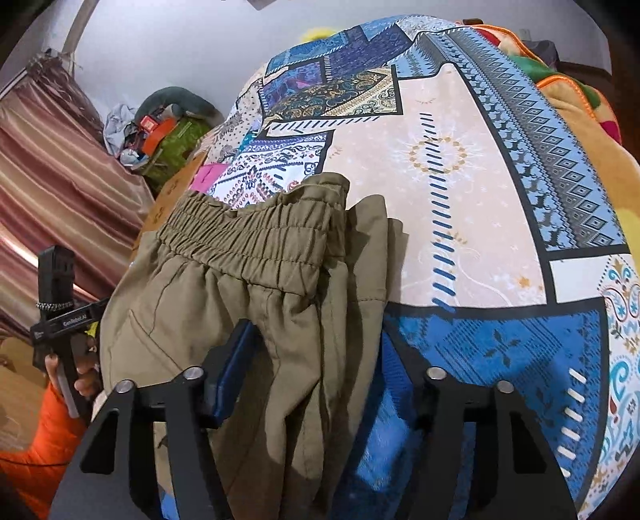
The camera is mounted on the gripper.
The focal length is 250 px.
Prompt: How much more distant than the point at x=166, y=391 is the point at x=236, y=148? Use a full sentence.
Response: The distance from the camera to the point at x=236, y=148 minus the distance to the point at x=166, y=391 comes out to 483 mm.

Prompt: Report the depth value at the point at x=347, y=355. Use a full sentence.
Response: From the viewpoint of this photo, the point at x=347, y=355 is 105 mm away.

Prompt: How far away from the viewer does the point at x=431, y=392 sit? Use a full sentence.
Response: From the lens, the point at x=431, y=392 is about 63 mm away.

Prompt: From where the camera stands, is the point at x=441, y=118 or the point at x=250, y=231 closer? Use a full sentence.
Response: Checking the point at x=441, y=118 against the point at x=250, y=231, the one with less depth is the point at x=250, y=231.

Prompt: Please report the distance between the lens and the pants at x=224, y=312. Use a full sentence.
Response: The estimated depth of the pants at x=224, y=312 from the camera is 127 mm.

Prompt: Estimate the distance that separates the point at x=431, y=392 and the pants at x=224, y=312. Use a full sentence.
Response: The point at x=431, y=392 and the pants at x=224, y=312 are 107 mm apart.

